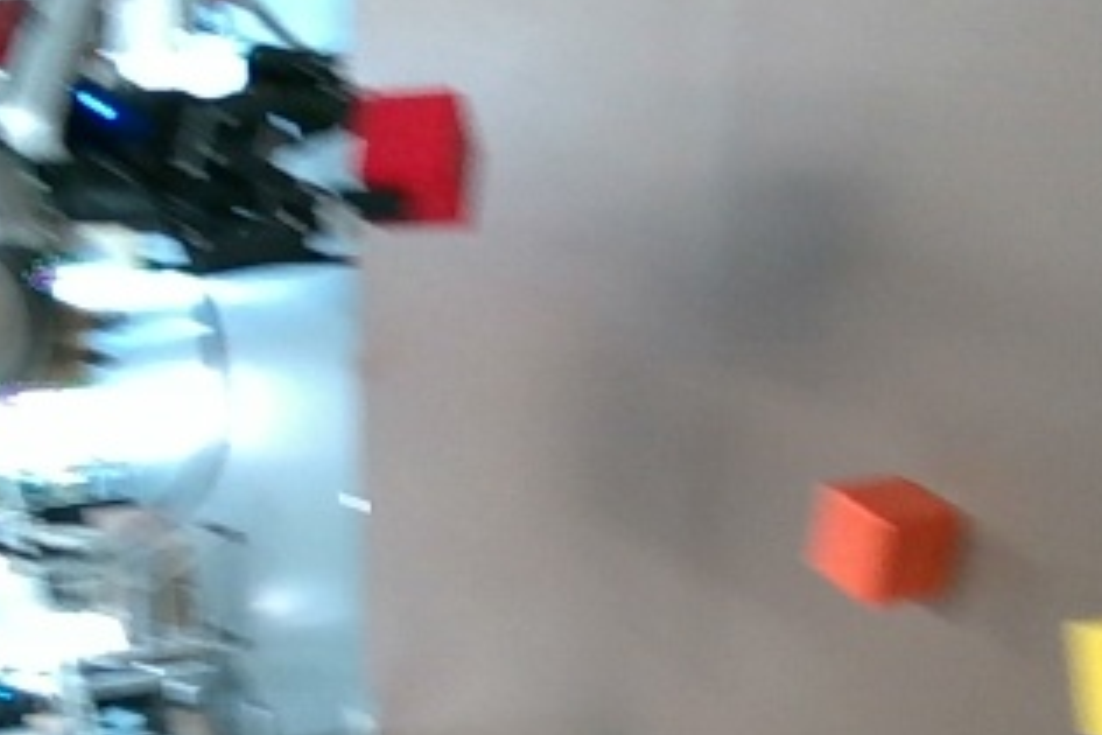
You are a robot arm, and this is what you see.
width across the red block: 56 millimetres.
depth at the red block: 633 millimetres.
